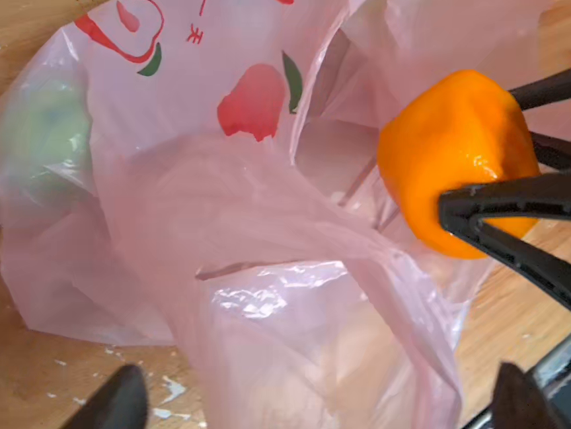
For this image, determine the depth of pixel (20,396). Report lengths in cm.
29.6 cm.
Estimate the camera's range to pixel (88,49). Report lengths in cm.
27.2 cm.
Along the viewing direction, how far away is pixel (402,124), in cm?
20.7 cm.
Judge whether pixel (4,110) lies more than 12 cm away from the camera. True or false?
True.
